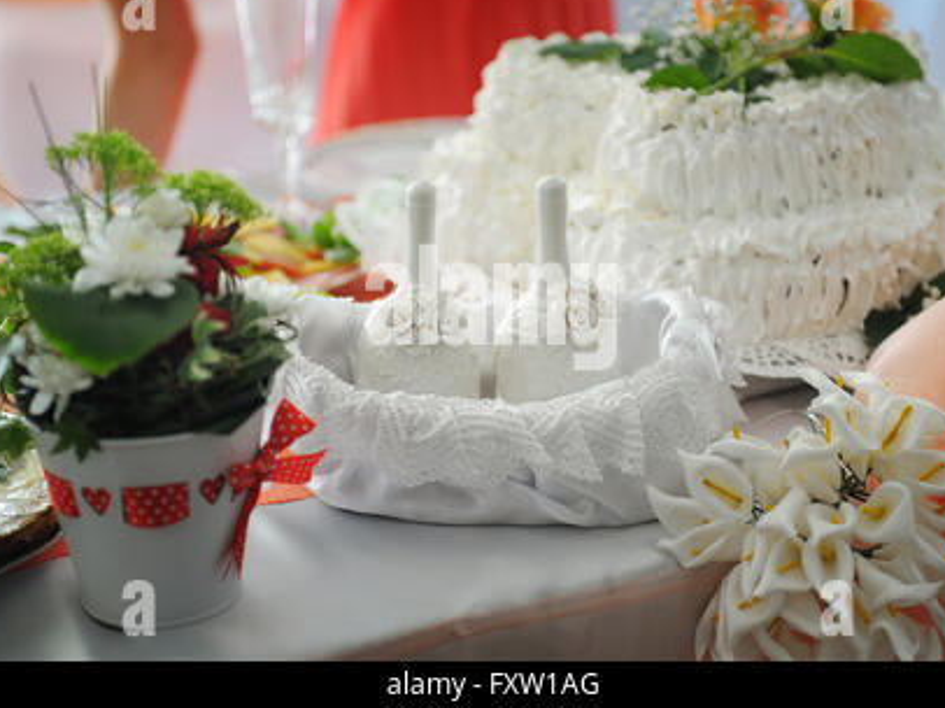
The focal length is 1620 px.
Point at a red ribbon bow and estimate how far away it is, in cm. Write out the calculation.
Pixel: (268, 471)
Edge pixels: (224, 574), (299, 411)
Apparent size = √((299 − 224)² + (574 − 411)²) = 179 px
True size ≈ 9.7 cm
Depth = focal length × true size ÷ apparent size = 1620 × 9.7 ÷ 179 = 87.8 cm
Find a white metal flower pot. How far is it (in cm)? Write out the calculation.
Pixel: (164, 543)
Edge pixels: (96, 618), (259, 411)
Apparent size = √((259 − 96)² + (618 − 411)²) = 263 px
True size ≈ 13.5 cm
Depth = focal length × true size ÷ apparent size = 1620 × 13.5 ÷ 263 = 83.2 cm
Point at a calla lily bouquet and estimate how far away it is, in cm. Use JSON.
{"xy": [832, 529], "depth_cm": 85.2}
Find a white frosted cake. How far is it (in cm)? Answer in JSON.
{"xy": [727, 185], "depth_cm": 112.5}
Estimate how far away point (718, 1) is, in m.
1.231
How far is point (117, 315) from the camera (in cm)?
76.2
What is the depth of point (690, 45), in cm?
123.2
